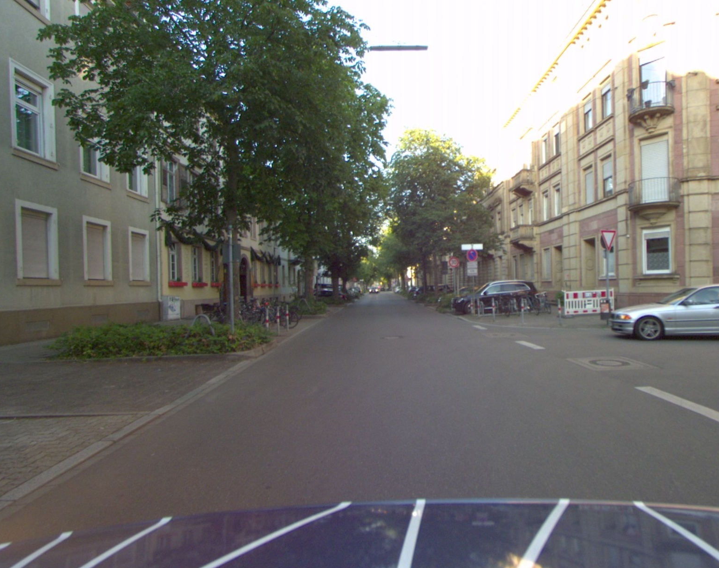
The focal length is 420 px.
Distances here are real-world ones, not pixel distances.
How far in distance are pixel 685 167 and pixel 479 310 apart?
9.62m

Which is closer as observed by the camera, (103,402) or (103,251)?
(103,402)

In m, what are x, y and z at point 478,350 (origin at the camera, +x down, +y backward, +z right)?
(1.62, -10.05, 2.99)

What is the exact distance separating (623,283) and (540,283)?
9461 millimetres

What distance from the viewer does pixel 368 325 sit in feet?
59.9

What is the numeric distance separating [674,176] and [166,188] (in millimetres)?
21229

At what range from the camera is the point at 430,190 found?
34347mm

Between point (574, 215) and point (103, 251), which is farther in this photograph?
point (574, 215)

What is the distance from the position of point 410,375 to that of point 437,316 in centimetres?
1505

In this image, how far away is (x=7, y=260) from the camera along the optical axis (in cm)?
1241

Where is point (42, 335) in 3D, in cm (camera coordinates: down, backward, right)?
(146, -1341, -867)

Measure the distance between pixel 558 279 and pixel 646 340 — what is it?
15.0 meters

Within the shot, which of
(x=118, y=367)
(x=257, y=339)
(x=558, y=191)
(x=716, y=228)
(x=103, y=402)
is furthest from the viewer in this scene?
(x=558, y=191)

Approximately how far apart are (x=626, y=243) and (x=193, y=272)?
20843 mm

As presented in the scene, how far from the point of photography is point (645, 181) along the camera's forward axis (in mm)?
15174

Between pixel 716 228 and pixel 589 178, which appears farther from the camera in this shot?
pixel 589 178

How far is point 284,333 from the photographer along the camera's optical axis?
16346 mm

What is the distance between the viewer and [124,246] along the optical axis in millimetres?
17462

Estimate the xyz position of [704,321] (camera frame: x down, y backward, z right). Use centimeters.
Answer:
(88, -895, 825)

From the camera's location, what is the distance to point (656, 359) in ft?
25.6

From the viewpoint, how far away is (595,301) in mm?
15983

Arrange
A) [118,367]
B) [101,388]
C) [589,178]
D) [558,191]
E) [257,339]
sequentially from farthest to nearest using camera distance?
[558,191] > [589,178] > [257,339] > [118,367] > [101,388]

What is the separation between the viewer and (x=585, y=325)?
14510mm
